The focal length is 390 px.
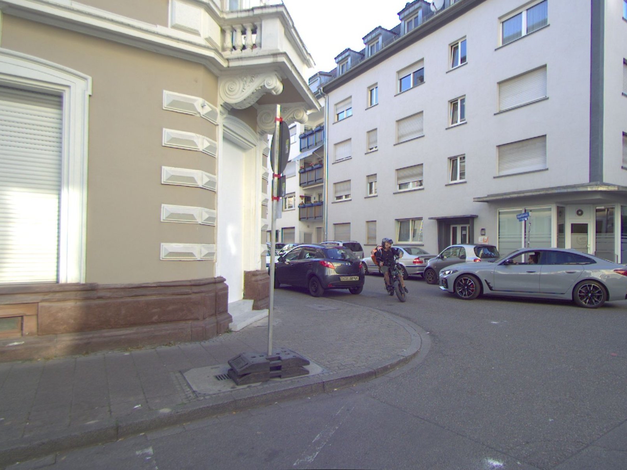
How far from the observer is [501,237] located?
1636 centimetres

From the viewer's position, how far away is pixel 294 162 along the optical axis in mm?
32607

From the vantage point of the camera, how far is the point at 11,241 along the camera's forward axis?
16.8 feet

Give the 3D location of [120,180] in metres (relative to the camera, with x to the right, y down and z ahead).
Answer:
(-2.68, -0.73, 5.51)

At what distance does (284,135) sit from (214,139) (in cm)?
249

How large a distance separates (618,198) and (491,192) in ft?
14.8

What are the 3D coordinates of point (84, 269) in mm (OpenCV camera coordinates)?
(-3036, 446, 5278)

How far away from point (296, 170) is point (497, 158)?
60.5ft

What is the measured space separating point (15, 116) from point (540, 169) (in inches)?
635

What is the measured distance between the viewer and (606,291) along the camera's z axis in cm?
907

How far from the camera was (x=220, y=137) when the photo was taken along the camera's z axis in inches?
283

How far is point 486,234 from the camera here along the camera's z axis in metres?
16.8

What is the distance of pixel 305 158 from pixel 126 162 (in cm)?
2771

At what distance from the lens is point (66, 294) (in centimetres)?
513

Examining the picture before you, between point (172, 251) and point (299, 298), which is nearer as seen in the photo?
point (172, 251)

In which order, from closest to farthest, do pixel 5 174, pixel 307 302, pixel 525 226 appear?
pixel 5 174, pixel 307 302, pixel 525 226

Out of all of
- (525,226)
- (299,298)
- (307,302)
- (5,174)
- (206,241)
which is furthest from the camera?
(525,226)

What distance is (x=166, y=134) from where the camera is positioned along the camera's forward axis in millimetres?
5770

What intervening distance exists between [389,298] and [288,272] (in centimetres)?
341

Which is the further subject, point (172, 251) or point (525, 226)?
point (525, 226)

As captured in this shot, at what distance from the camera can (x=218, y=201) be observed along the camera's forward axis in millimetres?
7172

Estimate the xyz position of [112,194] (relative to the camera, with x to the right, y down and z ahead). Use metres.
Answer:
(-2.75, -0.53, 5.46)

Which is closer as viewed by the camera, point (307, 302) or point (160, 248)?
point (160, 248)
